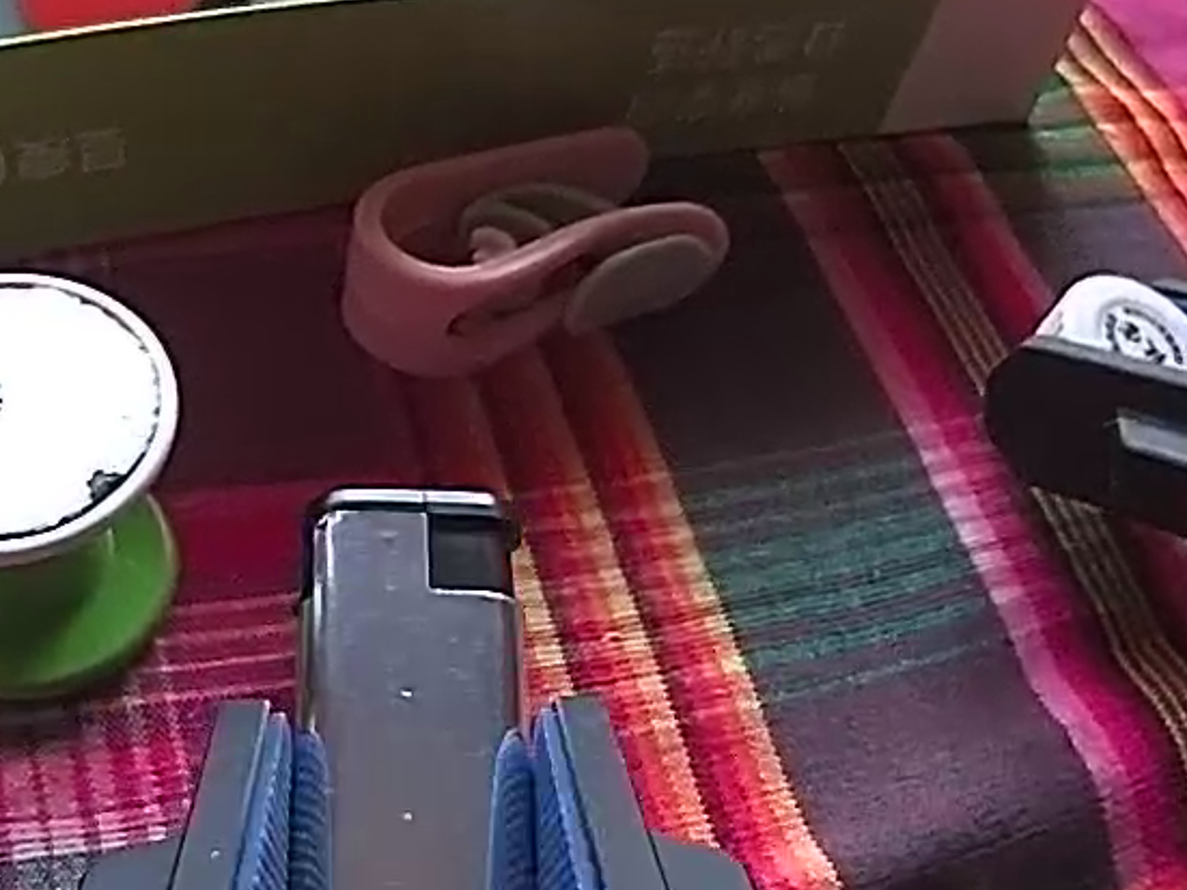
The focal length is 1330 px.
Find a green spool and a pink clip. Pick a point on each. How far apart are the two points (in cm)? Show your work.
Green spool: at (7, 496), depth ≈ 11.4 cm
Pink clip: at (535, 270), depth ≈ 15.8 cm
Offset in the image plane ≈ 5.7 cm
Depth offset = 15.8 - 11.4 = 4.4 cm
Distance = √(offset in the image plane² + depth offset²) = √(5.7² + 4.4²) = 7.2 cm
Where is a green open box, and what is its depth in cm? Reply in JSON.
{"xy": [190, 141], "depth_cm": 16.4}
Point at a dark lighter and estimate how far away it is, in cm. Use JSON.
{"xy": [406, 830], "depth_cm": 11.6}
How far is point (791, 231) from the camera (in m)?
0.193
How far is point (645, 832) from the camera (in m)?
0.094
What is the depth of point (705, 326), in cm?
17.9
